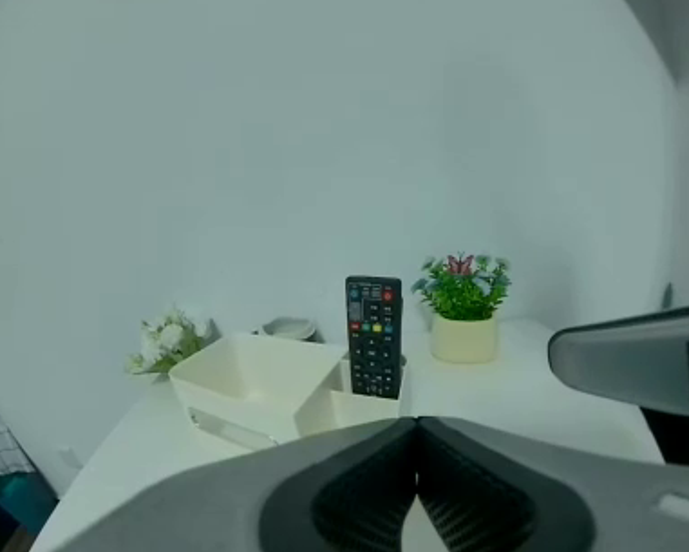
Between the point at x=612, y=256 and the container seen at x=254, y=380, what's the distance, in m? 0.889 m
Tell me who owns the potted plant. Can't tell from the photo.
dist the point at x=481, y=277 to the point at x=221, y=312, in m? 0.491 m
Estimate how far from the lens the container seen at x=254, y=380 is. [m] 0.390 m
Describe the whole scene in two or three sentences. A white table stands against a plain pale wall, holding a cream organizer box with a black remote control upright in one compartment. White flowers are to the left of the box, and a cream pot of green foliage with small pale blue flowers and a red butterfly decoration is to the right. Dark ribbed gripper fingers and grey gripper parts fill the bottom and right edges of the view.
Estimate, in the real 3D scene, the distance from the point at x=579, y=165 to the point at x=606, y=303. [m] 0.414 m
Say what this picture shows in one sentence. A gripper's view of a white table against a pale wall, with a black remote control standing in a cream organizer box between two arrangements of flowers.
